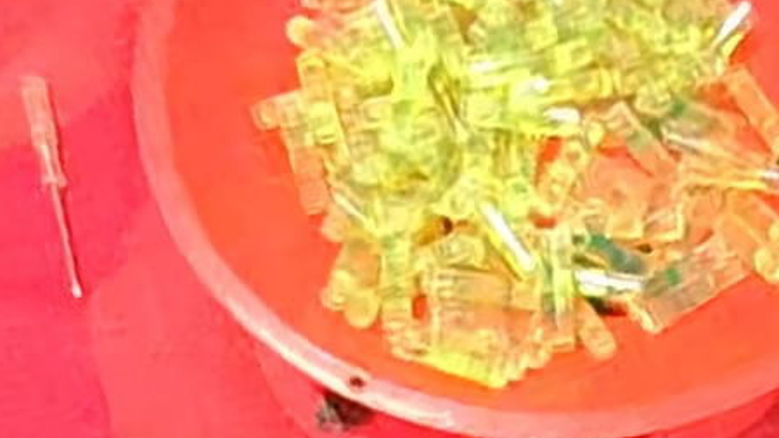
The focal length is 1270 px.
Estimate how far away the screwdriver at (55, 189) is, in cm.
44.4
